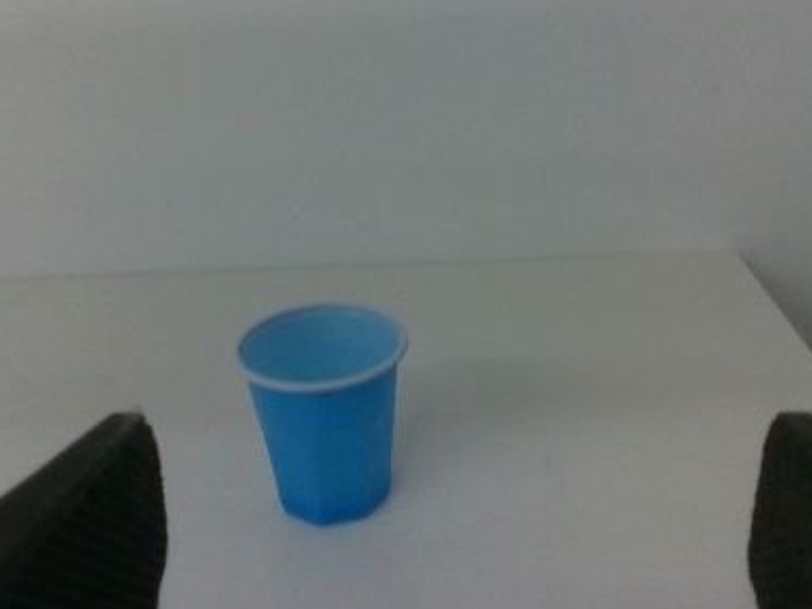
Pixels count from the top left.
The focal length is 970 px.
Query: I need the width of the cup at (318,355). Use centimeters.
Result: 5.4 centimeters.
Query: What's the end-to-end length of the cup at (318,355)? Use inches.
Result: 3.6 inches.
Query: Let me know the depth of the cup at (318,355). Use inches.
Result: 17.0 inches.
